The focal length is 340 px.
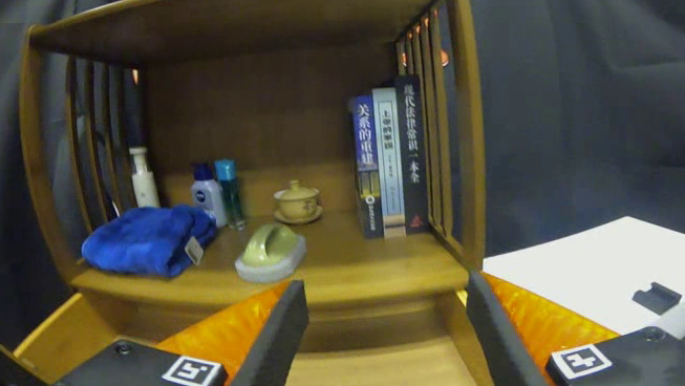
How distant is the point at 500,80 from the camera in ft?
3.262

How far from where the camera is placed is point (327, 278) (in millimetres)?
428

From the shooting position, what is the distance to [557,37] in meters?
0.970

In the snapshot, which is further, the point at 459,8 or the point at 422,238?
the point at 422,238

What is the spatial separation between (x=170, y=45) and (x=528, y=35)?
44.47 inches

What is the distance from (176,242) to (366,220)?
0.962ft

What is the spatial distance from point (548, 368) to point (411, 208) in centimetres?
47.3

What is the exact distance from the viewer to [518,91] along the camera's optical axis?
39.64 inches

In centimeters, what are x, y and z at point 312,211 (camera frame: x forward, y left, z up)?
(65.4, 5.8, -4.1)

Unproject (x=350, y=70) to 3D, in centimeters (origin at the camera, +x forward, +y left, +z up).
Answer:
(66.9, -1.3, 28.8)

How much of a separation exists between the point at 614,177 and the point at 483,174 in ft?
3.318

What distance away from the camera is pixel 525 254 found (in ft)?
2.213

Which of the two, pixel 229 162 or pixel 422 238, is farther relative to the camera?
pixel 229 162

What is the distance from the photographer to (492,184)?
3.544 feet

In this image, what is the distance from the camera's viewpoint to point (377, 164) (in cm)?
52.0

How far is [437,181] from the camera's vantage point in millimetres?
501

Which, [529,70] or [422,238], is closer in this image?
[422,238]

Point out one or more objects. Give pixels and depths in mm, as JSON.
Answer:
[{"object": "countertop", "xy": [375, 272], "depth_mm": 432}, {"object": "blue towel", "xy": [146, 240], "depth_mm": 434}]
